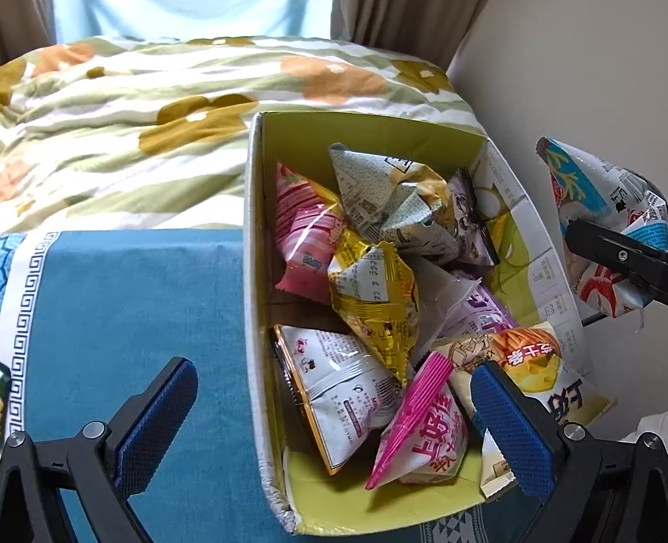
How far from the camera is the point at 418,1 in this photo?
0.90m

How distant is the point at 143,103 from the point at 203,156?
30.2cm

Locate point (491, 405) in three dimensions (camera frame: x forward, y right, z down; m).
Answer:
(0.091, 0.051, 0.044)

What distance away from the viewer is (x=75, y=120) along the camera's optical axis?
580mm

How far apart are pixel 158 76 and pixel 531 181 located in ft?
3.60

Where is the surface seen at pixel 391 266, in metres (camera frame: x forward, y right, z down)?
(0.175, 0.031, -0.003)

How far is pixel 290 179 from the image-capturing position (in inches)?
10.32

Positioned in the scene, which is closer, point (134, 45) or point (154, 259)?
point (154, 259)

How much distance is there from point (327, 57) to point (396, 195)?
87.1cm

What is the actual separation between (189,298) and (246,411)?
0.391 ft

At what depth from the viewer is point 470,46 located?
3.209 feet

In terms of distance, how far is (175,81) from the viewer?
2.267 ft

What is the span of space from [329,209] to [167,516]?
29.9cm

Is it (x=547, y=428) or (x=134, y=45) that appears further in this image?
(x=134, y=45)

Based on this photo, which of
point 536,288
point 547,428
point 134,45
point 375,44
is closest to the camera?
point 547,428

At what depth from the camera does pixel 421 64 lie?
1006 mm

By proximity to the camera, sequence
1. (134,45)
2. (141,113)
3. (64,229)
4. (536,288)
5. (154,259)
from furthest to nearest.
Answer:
(134,45), (141,113), (64,229), (154,259), (536,288)

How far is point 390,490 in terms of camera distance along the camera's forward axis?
0.17 metres

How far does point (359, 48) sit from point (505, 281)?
107.1cm

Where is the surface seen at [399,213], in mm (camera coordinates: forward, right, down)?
(235, 49, -43)

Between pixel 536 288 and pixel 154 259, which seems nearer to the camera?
pixel 536 288

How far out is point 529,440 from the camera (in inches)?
2.61

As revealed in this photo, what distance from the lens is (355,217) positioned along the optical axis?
10.29 inches
